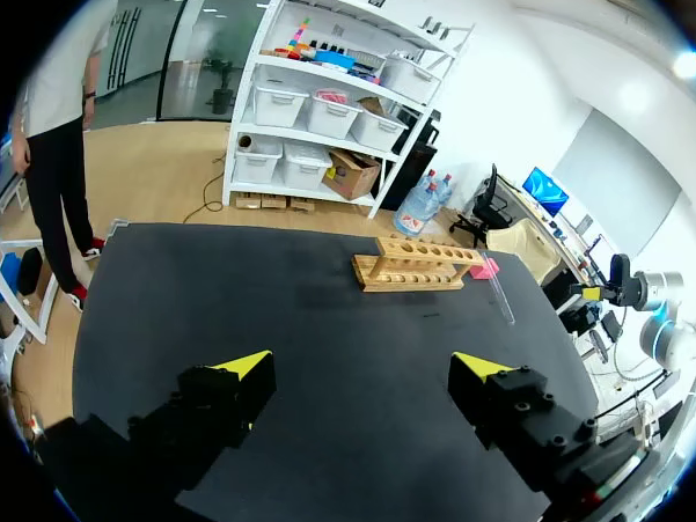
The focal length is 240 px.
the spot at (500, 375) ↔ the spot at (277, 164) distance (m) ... 1.77
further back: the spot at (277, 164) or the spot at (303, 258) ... spot at (277, 164)
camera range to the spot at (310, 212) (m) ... 1.77
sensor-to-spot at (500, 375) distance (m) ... 0.07
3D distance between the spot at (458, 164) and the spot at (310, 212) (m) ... 1.71
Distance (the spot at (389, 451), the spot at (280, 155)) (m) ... 1.52
